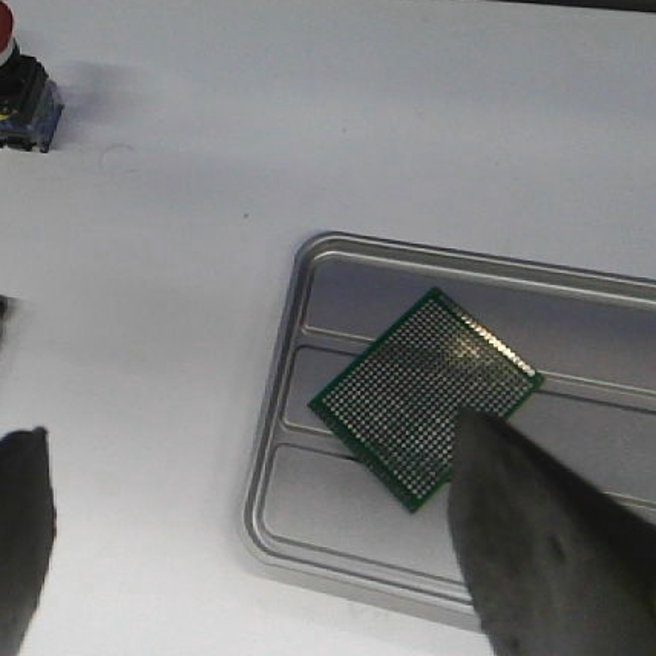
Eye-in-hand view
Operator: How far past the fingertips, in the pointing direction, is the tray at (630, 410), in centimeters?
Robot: Roughly 17.2 cm
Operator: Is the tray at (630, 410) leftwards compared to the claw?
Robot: No
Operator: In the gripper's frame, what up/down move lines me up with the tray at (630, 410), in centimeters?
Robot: 9.0 cm down
